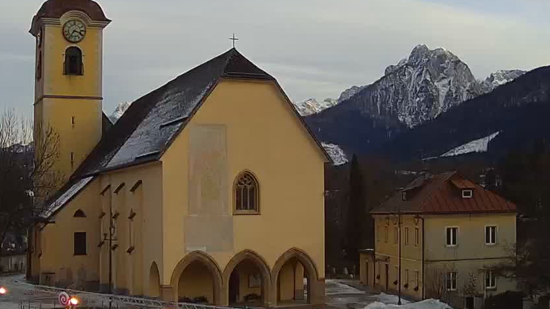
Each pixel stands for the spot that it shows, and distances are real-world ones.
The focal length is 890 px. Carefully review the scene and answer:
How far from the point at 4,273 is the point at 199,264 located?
82.8 feet

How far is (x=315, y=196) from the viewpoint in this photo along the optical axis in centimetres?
4008

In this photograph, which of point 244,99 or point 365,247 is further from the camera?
point 365,247

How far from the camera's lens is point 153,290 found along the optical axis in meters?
38.2

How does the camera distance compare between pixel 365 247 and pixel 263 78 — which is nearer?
pixel 263 78

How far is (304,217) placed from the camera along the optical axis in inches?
1566

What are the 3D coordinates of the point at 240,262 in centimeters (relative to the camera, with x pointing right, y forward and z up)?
(-154, 3930, -479)

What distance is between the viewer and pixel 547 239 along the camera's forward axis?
34651 millimetres

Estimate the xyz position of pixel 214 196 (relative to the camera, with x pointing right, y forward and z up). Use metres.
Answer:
(-2.60, 37.92, -1.77)

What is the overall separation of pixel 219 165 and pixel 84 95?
18.3 m

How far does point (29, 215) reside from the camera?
5331cm

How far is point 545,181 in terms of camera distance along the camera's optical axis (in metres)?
45.5

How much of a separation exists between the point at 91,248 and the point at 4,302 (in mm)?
7190

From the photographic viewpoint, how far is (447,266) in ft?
144

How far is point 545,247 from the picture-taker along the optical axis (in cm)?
3400

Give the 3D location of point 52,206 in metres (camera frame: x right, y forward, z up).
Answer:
(-12.06, 47.57, -2.82)

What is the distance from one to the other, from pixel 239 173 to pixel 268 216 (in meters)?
2.29

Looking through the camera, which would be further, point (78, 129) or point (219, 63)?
point (78, 129)

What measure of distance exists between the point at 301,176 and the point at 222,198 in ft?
13.2

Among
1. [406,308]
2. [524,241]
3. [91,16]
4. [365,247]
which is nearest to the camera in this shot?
[406,308]

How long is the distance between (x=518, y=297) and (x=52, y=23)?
30.9 metres

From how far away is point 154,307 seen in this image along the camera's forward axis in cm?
2528

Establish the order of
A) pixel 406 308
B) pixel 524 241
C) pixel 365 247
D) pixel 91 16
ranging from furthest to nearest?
1. pixel 365 247
2. pixel 91 16
3. pixel 524 241
4. pixel 406 308
